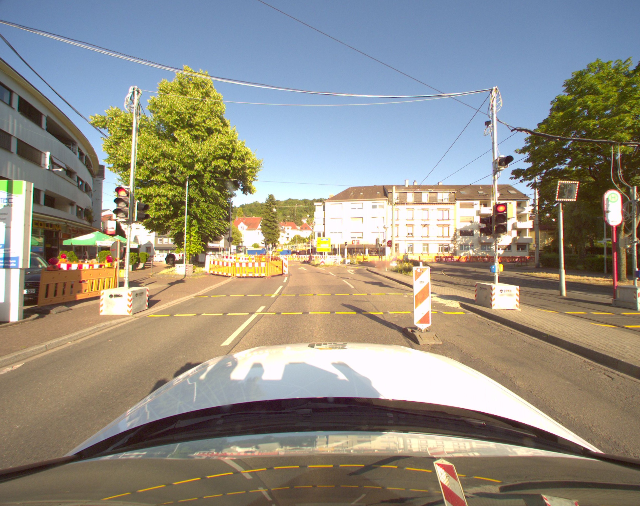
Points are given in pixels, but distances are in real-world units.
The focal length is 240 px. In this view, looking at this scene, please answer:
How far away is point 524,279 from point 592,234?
15.1m

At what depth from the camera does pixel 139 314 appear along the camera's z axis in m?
6.30

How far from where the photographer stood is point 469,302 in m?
6.93

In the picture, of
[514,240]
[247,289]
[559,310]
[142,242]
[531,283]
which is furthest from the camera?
[142,242]

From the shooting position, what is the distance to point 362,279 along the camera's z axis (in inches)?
552

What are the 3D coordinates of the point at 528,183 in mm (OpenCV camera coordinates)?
(13586, -4440, 15935)

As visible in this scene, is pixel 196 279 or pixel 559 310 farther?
pixel 196 279

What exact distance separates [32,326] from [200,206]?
11993 millimetres

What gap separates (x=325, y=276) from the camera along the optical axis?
640 inches

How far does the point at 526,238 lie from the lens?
45.1 metres

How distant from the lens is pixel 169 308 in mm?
6924

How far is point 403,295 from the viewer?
8702mm

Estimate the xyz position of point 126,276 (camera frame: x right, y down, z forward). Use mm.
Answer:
(-5317, 671, 6426)

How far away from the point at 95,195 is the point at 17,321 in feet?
118

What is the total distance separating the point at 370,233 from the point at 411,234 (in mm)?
8079

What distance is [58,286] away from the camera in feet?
21.6

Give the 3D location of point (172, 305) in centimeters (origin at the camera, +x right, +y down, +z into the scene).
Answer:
(-478, 167, 751)

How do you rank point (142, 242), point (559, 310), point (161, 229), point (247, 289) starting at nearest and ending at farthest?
point (559, 310), point (247, 289), point (161, 229), point (142, 242)

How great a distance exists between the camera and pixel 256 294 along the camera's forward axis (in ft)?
29.7

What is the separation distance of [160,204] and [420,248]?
4357cm

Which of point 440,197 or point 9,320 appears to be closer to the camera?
point 9,320

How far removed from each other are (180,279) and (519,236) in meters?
55.1
